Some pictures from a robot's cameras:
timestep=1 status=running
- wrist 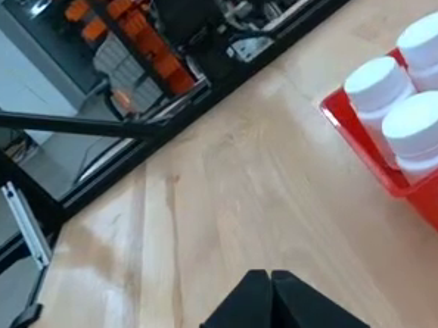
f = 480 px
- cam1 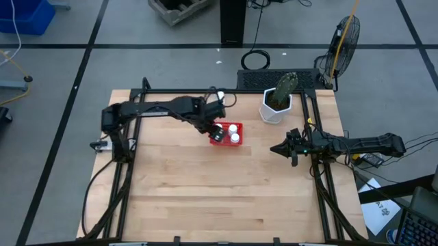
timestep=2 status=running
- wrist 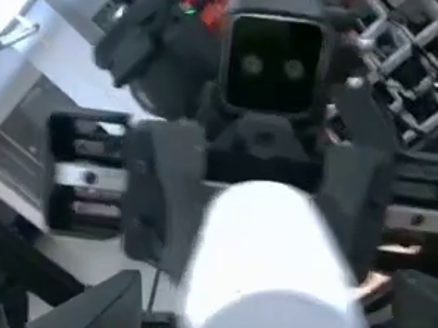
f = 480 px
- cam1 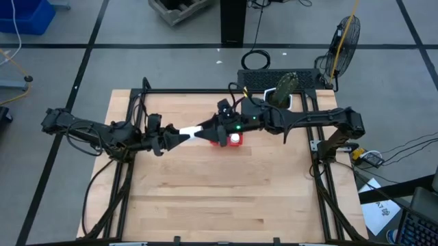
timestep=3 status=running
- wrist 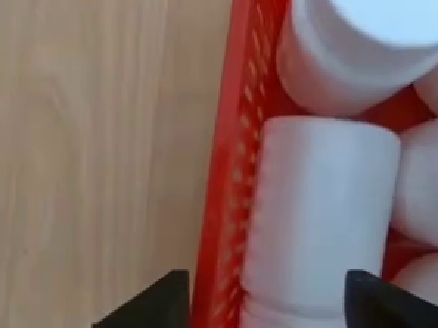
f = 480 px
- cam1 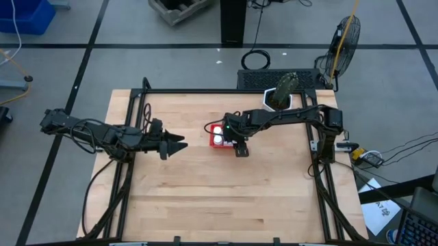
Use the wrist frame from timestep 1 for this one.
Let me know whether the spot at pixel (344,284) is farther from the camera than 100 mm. Yes.
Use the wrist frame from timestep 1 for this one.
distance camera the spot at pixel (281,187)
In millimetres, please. 430
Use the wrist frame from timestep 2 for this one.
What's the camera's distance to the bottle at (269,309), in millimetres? 80
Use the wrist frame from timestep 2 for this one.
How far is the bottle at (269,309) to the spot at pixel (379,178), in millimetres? 121
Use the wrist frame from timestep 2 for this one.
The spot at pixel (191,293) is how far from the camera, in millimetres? 93
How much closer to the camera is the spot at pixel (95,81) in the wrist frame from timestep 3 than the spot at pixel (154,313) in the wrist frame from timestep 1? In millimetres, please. 233
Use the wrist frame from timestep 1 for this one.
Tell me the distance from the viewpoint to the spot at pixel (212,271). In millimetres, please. 395
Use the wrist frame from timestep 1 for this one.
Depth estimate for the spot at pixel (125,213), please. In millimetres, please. 640
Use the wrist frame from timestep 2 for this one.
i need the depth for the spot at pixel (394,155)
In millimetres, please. 214
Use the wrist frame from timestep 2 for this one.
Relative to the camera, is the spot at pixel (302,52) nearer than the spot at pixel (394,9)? Yes.
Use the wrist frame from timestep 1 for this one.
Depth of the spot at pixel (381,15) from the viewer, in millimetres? 589
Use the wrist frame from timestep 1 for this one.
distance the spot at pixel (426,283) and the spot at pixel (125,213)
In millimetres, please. 453
